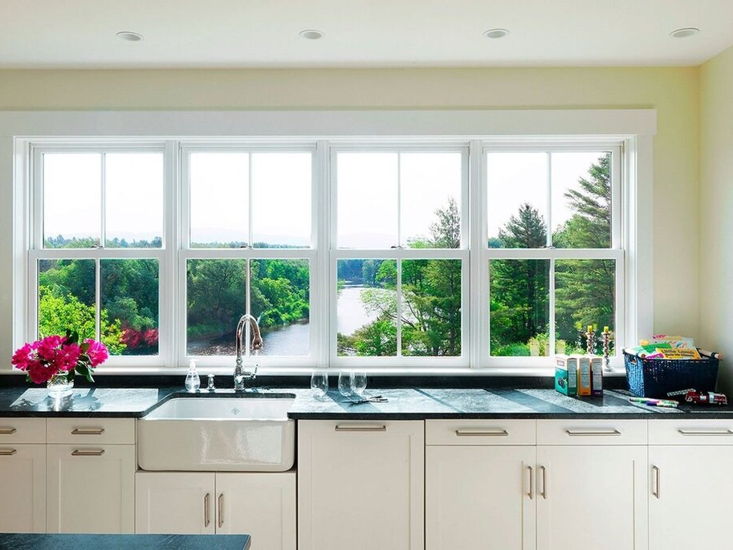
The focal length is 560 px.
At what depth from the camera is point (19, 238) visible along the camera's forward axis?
2.96 m

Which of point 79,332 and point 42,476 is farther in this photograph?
point 79,332

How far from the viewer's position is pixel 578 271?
9.87ft

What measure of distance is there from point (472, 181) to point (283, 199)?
101cm

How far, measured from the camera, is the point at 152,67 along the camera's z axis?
288cm

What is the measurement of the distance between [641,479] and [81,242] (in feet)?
9.74

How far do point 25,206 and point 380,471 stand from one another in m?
2.31

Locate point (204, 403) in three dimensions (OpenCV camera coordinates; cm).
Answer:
(-80, 63, 277)

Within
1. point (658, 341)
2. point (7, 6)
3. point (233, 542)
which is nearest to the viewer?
point (233, 542)

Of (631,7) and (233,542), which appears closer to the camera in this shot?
(233,542)

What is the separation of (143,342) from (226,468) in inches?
40.1

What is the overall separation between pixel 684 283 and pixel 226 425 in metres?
2.37

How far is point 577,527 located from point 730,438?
739mm

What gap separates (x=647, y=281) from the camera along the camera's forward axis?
2886mm

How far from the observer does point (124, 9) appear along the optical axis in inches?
89.0

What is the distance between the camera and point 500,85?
2903 millimetres

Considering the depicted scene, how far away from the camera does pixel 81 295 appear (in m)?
3.03

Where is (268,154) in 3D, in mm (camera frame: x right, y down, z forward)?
(-526, -646, 3010)

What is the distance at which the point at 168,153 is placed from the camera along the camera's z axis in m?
2.97

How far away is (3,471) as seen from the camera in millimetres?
2367

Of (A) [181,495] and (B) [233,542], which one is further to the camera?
(A) [181,495]

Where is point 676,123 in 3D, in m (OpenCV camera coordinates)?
(1.59, -0.78, 2.88)

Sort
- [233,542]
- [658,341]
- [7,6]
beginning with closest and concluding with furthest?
[233,542] → [7,6] → [658,341]
